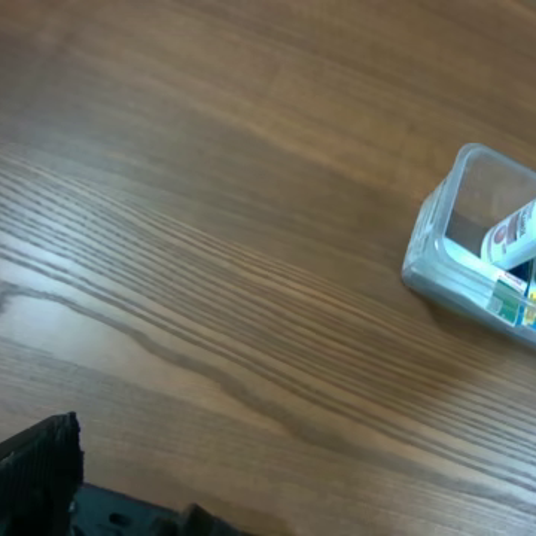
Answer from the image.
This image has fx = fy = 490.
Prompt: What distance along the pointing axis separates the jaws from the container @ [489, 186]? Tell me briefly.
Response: Measured along the approach axis, the fingertips are short of the container @ [489, 186] by 40.5cm.

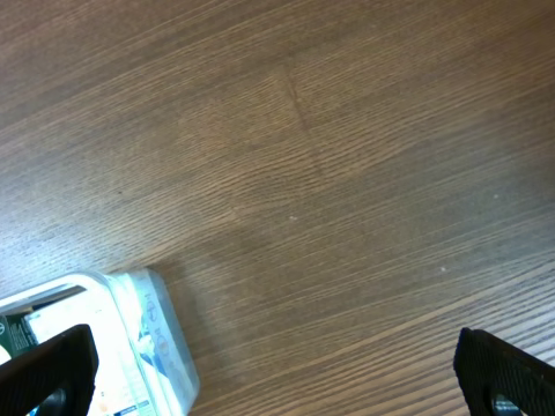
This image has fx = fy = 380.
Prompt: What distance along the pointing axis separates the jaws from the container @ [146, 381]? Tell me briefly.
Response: Measured along the approach axis, the fingertips are short of the container @ [146, 381] by 10.7cm.

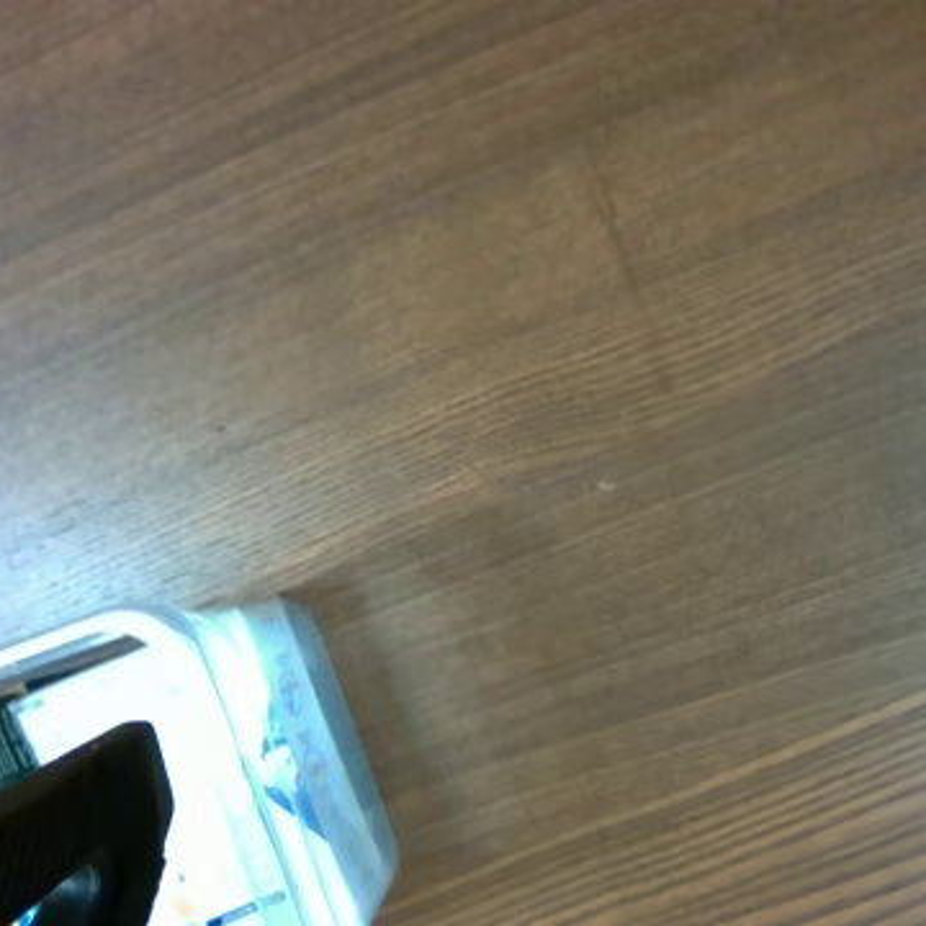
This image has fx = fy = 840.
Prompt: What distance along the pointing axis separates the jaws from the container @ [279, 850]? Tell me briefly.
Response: Measured along the approach axis, the fingertips are short of the container @ [279, 850] by 10.6cm.

